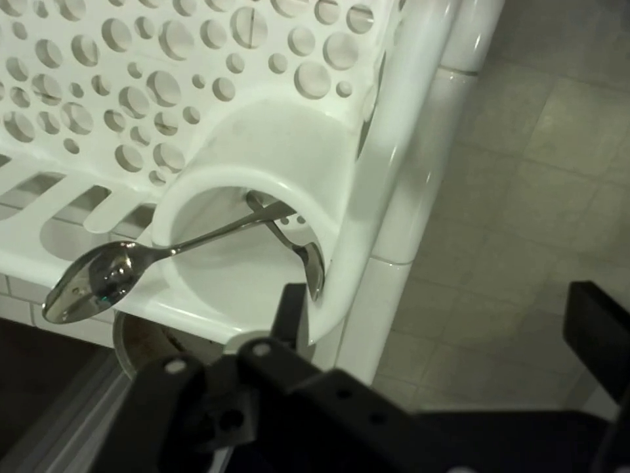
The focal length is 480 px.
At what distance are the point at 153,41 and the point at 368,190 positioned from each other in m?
0.199

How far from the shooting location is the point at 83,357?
6.625 feet

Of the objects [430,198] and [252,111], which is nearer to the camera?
[252,111]

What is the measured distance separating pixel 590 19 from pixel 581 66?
4.10 inches

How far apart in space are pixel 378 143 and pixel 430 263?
51.70 inches

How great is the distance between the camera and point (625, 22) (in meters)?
1.050

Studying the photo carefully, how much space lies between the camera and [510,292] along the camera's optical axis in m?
1.474

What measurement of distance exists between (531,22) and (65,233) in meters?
1.102

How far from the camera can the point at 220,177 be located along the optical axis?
0.876 feet

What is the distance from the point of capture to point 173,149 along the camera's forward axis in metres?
0.378

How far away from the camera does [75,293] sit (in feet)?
0.909

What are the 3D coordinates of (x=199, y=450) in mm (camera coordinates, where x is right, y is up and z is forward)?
(-26, -49, 113)

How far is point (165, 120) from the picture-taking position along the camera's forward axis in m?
0.370

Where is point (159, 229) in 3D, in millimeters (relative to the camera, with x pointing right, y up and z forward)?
(-93, 4, 297)

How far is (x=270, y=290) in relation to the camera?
0.327m

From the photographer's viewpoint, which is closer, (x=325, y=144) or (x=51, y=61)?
(x=325, y=144)

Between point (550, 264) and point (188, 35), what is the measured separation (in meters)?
1.341

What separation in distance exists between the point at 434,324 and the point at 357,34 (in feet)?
4.692

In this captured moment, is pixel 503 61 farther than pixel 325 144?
Yes

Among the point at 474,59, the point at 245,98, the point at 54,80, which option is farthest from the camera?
the point at 54,80

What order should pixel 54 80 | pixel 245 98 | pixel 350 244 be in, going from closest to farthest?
pixel 350 244
pixel 245 98
pixel 54 80

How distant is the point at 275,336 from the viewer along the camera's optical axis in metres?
0.126

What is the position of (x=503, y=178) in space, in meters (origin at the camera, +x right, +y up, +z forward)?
(0.523, 0.161, 1.301)
